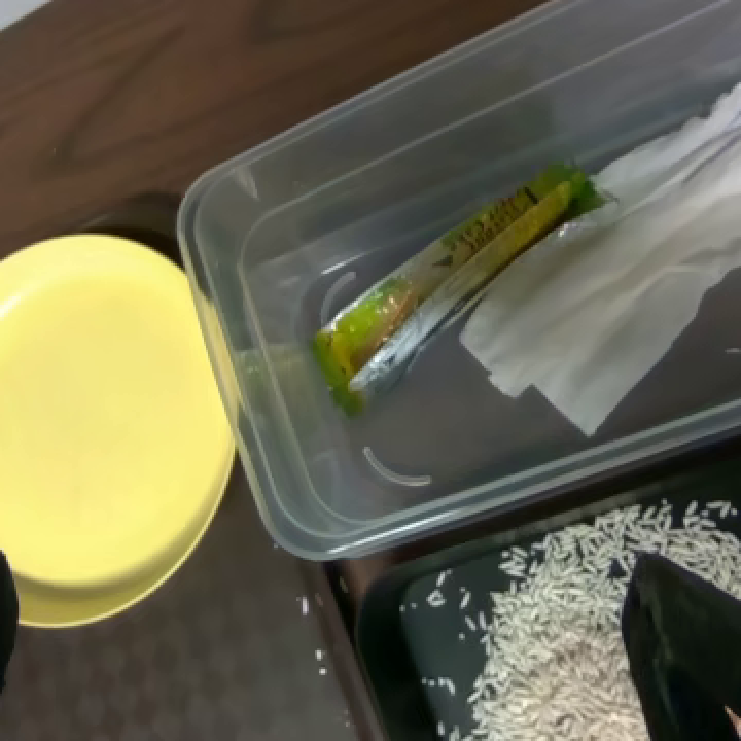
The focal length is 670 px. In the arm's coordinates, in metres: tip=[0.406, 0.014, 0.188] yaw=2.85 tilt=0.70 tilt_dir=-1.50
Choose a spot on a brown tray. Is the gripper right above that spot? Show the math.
Brown tray: pixel (200, 667)
Going straight down, the gripper lands at: (447, 551)
Error right in the picture ≈ -0.109 m
Error up in the picture ≈ -0.053 m
Picture right, in the arm's axes = (cos(yaw), sin(yaw)) = (cos(2.85), sin(2.85)) = (-0.958, 0.287)
Picture up, in the arm's axes = (-sin(yaw), cos(yaw)) = (-0.287, -0.958)
Move = error right * picture right + error up * picture up = -0.109 * (-0.958, 0.287) + (-0.053) * (-0.287, -0.958) = (0.120, 0.019) m
Target = tip + move = (0.406, 0.014) + (0.120, 0.019) = (0.526, 0.033) m
Distance to move = sqrt(0.120^2 + 0.019^2) = 0.121 m
Lined up (within 0.02 m)? 0.121 >= 0.02, so no
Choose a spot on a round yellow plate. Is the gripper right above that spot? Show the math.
Round yellow plate: pixel (66, 443)
Going straight down, the gripper lands at: (447, 551)
Error right in the picture ≈ -0.185 m
Error up in the picture ≈ 0.048 m
Picture right, in the arm's axes = (cos(yaw), sin(yaw)) = (cos(2.85), sin(2.85)) = (-0.958, 0.287)
Picture up, in the arm's axes = (-sin(yaw), cos(yaw)) = (-0.287, -0.958)
Move = error right * picture right + error up * picture up = -0.185 * (-0.958, 0.287) + 0.048 * (-0.287, -0.958) = (0.163, -0.099) m
Target = tip + move = (0.406, 0.014) + (0.163, -0.099) = (0.569, -0.085) m
Distance to move = sqrt(0.163^2 + (-0.099)^2) = 0.191 m
Lined up (within 0.02 m)? 0.191 >= 0.02, so no
